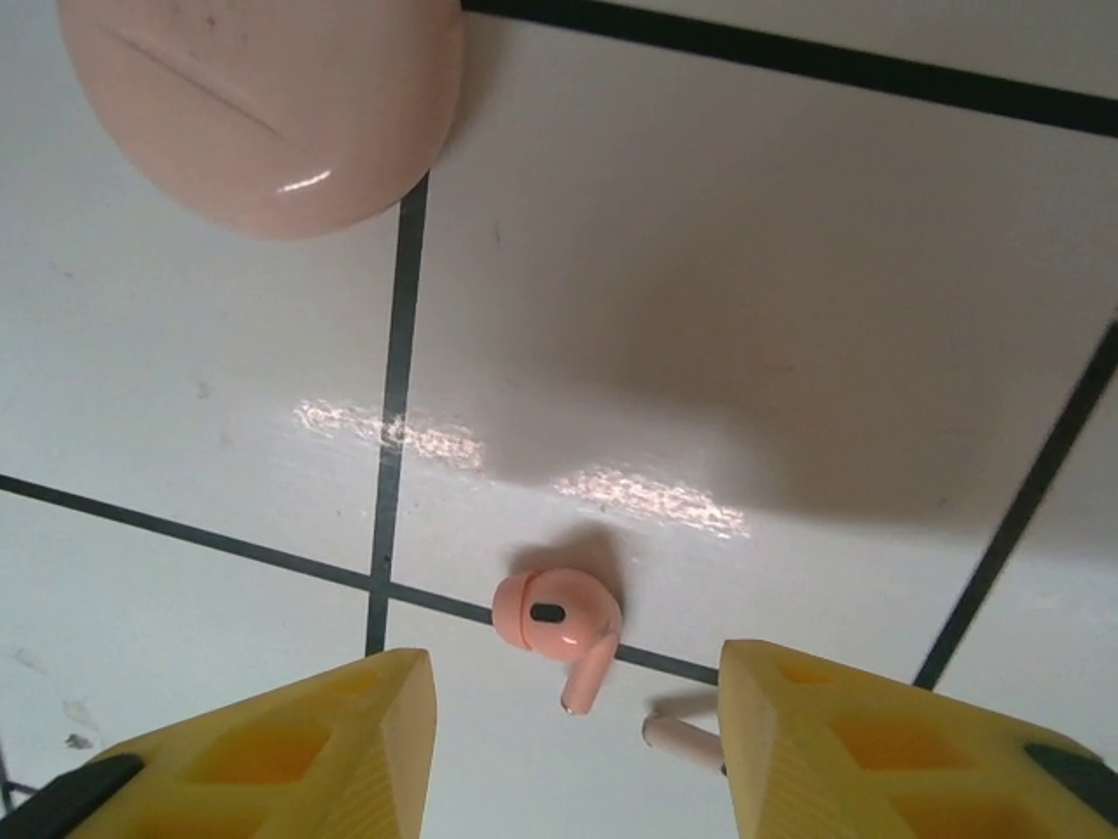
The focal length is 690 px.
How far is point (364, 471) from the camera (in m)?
0.122
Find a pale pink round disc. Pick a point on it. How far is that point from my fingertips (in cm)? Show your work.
Where the fingertips would meet: pixel (573, 681), depth ≈ 9.3 cm
Pale pink round disc: pixel (264, 105), depth ≈ 8.0 cm
Forward = object depth - fingertip depth = 8.0 - 9.3 = -1.3 cm
Right of the fingertips ≈ -3.6 cm
Down from the fingertips ≈ -7.2 cm
Distance = sqrt(forward^2 + right^2 + down^2) = sqrt((-1.3)^2 + (-3.6)^2 + (-7.2)^2) = 8.2 cm
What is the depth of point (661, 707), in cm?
13.3
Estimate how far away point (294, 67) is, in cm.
7.8
